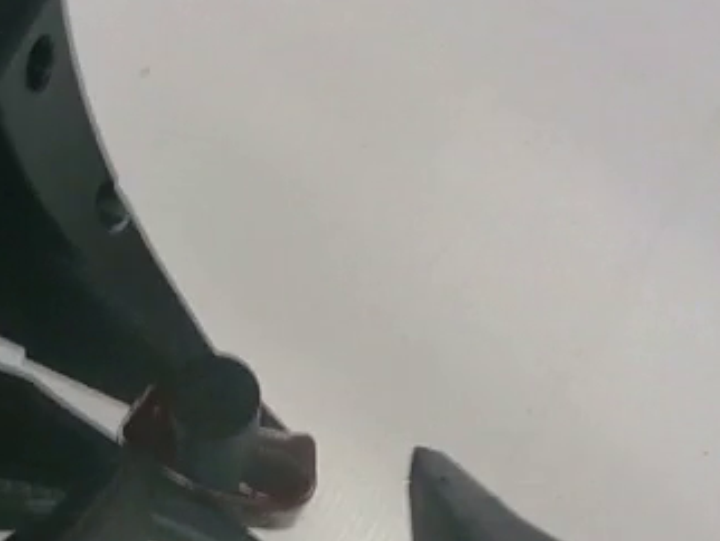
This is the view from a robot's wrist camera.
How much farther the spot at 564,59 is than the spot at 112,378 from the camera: 37.6 cm.
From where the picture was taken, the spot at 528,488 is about 46.6 cm away.
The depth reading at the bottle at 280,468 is 16.9 cm.
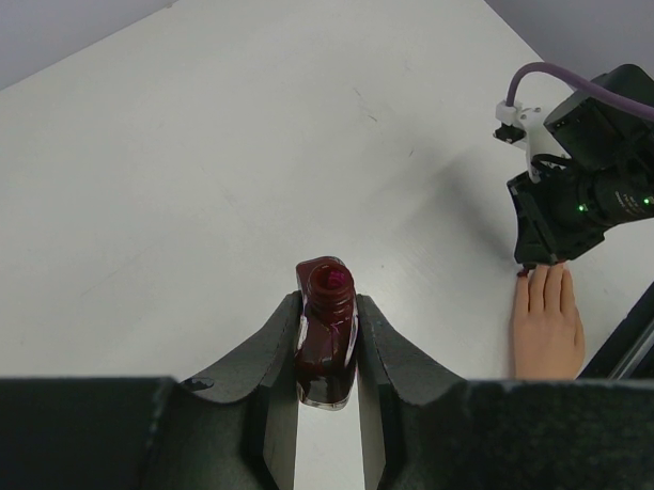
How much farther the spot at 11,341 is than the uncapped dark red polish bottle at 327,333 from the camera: 29.8 cm.
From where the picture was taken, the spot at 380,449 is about 6.1 cm away.
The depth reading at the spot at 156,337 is 43.9 cm.
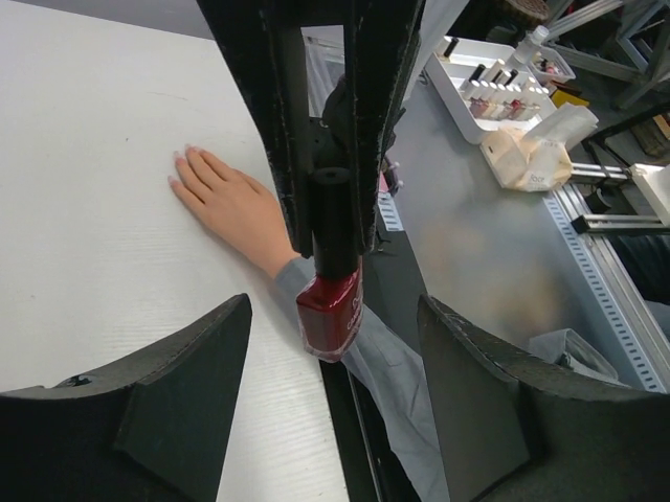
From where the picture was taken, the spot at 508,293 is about 59.5 cm away.
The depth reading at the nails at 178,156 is 49.8 cm.
